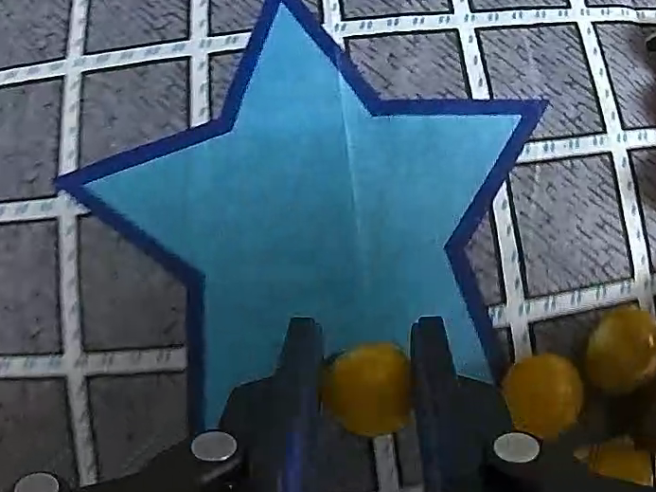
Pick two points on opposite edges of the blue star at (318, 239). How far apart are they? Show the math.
Actual size ~ 10.6 cm
Opposite edges: (128, 150), (488, 319)
Size in the image = sqrt((488 - 128)**2 + (319 - 150)**2) = 398 px
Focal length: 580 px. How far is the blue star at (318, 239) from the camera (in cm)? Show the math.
Depth = focal length * actual size / size in the image = 580 * 10.6 / 398 = 15.4 cm
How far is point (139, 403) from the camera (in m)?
0.133
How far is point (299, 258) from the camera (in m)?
0.146
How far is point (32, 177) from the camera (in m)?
0.145
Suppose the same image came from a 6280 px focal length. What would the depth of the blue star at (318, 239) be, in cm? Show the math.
Depth = focal length * actual size / size in the image = 6280 * 10.6 / 398 = 167.3 cm
